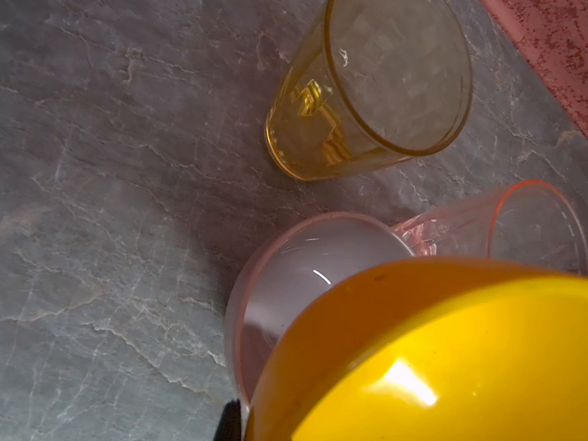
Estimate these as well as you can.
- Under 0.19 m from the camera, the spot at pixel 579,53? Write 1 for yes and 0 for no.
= 0
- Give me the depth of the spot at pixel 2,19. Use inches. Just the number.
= 6.0
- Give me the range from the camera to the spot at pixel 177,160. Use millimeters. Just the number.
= 187
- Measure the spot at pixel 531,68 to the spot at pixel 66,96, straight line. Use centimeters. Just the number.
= 42.9
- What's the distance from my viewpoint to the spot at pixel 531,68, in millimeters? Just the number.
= 372
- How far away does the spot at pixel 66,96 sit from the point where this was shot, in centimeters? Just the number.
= 16.3
